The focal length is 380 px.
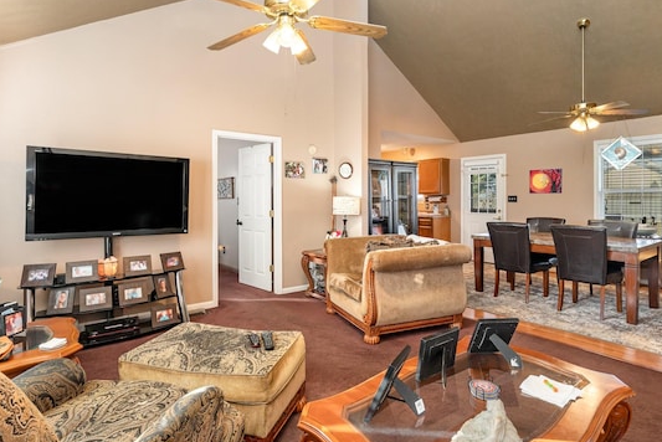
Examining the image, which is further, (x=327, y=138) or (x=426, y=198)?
(x=426, y=198)

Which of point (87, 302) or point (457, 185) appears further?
point (457, 185)

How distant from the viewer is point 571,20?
4.31 m

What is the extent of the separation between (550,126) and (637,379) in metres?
4.62

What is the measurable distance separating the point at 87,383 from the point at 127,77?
10.2 ft

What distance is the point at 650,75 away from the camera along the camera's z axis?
15.0 feet

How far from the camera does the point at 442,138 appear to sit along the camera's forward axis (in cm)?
707

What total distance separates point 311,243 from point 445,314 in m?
2.22

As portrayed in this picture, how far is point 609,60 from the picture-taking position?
4.60 metres

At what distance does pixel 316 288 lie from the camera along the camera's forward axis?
15.7ft

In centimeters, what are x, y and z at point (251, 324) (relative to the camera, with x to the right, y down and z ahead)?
(-78, 102, 371)

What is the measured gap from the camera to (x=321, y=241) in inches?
204

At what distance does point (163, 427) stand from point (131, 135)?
11.1 feet

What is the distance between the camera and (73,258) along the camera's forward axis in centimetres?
349

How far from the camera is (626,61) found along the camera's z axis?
14.9 feet

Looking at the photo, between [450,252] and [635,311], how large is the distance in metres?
1.85

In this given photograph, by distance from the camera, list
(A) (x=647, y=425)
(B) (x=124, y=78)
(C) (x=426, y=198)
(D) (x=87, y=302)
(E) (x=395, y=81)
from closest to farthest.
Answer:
(A) (x=647, y=425), (D) (x=87, y=302), (B) (x=124, y=78), (E) (x=395, y=81), (C) (x=426, y=198)

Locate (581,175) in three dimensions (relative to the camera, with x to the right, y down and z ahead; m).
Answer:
(3.91, -0.70, 5.82)

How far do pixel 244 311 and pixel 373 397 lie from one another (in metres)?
2.94

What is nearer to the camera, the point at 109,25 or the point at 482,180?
the point at 109,25

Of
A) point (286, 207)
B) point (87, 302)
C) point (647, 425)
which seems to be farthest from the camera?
point (286, 207)

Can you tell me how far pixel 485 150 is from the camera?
699 centimetres

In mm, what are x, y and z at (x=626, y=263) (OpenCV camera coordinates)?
(2760, 401, 3486)
